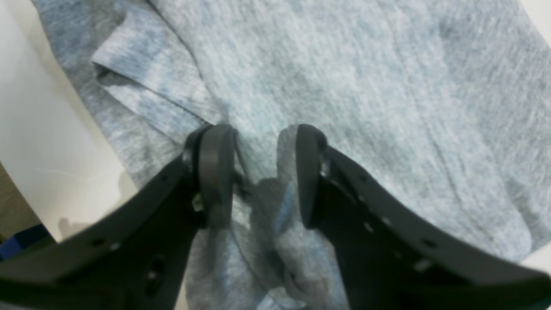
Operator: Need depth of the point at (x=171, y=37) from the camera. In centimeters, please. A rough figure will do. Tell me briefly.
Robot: The distance from the camera to the point at (x=171, y=37) is 12 centimeters.
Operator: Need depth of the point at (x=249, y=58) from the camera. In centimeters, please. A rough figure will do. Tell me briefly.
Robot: The distance from the camera to the point at (x=249, y=58) is 12 centimeters.
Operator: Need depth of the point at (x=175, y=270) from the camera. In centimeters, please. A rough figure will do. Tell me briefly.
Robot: The distance from the camera to the point at (x=175, y=270) is 8 centimeters.
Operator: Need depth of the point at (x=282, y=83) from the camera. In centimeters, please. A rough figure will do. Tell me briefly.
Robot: The distance from the camera to the point at (x=282, y=83) is 12 centimeters.
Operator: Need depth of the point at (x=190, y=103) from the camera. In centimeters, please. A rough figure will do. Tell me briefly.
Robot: The distance from the camera to the point at (x=190, y=103) is 11 centimeters.
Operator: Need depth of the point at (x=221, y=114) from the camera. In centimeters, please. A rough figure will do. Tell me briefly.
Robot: The distance from the camera to the point at (x=221, y=114) is 11 centimeters.
